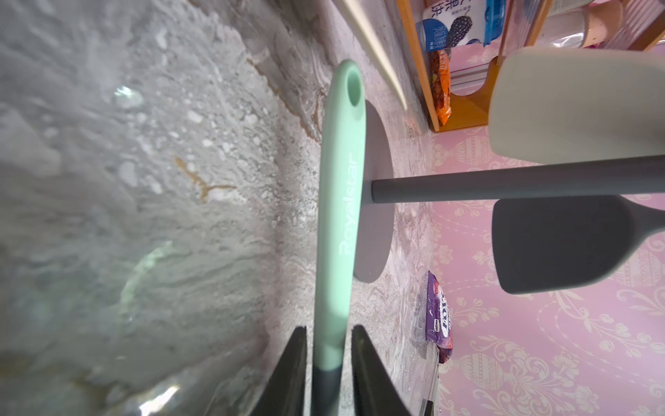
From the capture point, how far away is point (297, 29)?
0.115m

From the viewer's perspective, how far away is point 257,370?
8.9 cm

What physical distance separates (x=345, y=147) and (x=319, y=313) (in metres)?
0.056

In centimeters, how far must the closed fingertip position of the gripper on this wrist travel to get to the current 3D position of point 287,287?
2.6

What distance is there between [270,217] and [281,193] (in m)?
0.012

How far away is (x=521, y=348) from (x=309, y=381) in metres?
0.723

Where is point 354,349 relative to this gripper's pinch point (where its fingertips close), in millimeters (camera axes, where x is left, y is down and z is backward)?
(-9, -1, 11)

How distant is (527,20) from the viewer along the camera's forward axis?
290mm

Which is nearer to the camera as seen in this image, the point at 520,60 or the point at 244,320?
the point at 244,320

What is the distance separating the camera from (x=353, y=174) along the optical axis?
8.6cm

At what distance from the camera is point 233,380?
7.9 cm

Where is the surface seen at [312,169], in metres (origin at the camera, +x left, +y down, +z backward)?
(0.010, -0.018, -0.125)

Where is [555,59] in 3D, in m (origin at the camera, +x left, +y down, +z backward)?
(-0.130, -0.079, -0.134)

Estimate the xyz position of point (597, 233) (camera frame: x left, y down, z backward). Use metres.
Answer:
(-0.189, 0.019, -0.164)

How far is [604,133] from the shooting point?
14.0cm

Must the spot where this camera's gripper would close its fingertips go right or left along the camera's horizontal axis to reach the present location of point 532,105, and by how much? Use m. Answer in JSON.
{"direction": "right", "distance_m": 0.134}

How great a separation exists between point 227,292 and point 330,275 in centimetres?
3.5

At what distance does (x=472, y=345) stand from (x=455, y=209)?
349mm

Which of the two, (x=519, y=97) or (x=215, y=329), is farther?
(x=519, y=97)

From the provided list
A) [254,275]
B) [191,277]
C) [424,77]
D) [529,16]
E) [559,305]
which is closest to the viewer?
[191,277]

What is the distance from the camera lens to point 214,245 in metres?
0.075

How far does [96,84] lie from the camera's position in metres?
0.051

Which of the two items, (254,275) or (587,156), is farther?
(587,156)

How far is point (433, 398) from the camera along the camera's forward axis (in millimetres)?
546

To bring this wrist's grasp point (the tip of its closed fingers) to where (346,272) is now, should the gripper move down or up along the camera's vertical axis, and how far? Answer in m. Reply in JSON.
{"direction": "up", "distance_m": 0.027}

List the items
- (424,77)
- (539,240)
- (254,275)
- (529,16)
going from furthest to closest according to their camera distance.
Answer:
(424,77) → (529,16) → (539,240) → (254,275)

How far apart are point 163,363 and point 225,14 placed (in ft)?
0.337
